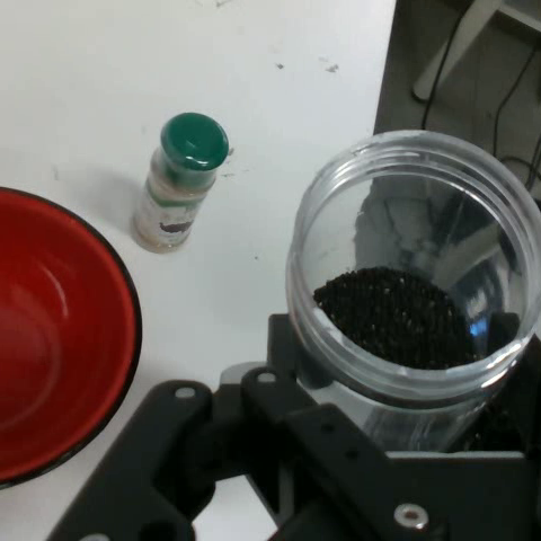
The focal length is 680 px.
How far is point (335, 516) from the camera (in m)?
0.103
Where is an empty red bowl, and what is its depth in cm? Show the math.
Position in the image: (3, 338)
Opposite edges: (33, 196), (33, 477)
Size in pixels = 477 - 196 = 281 px
True size ≈ 14.4 cm
Depth = focal length · true size / size in pixels = 680 · 14.4 / 281 = 34.8 cm
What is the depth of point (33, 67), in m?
0.466
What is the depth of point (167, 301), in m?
0.428
